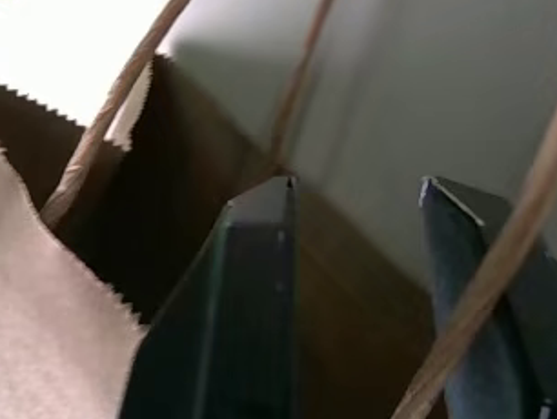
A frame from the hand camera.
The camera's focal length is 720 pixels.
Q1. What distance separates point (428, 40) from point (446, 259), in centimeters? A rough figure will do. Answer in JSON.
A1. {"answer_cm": 8}

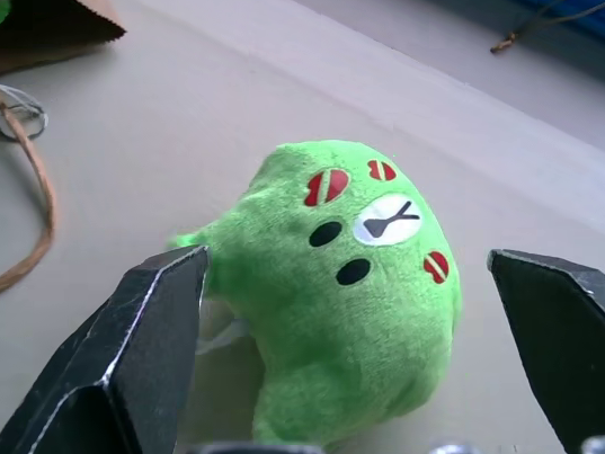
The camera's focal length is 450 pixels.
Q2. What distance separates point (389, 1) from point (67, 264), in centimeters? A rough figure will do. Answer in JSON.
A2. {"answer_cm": 22}

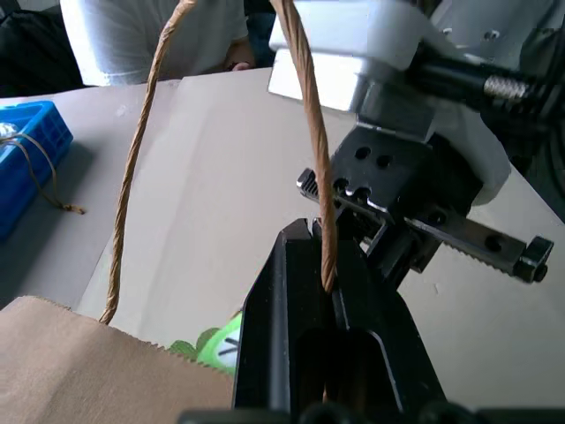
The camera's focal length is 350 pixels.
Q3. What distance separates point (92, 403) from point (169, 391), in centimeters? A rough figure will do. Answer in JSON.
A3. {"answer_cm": 2}

